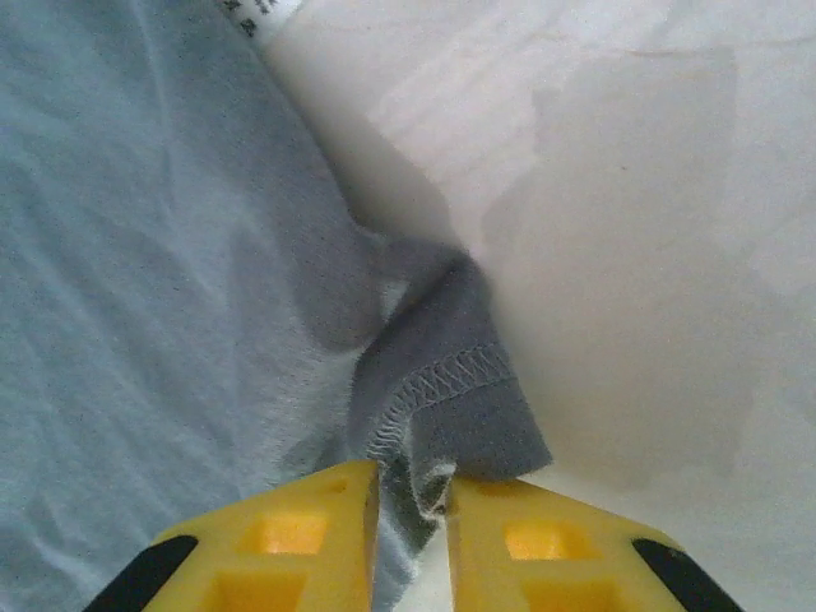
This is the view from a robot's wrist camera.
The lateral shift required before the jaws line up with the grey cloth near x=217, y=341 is 45 mm left.
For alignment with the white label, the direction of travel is left.
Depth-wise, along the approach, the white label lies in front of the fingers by 35 mm.
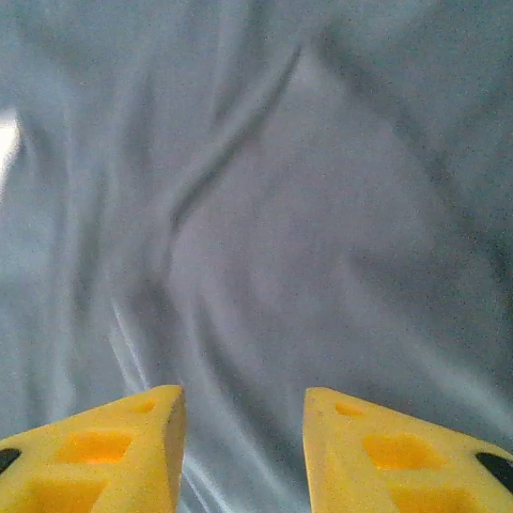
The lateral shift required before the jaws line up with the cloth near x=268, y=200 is 10 mm right.
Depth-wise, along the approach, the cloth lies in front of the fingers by 103 mm.
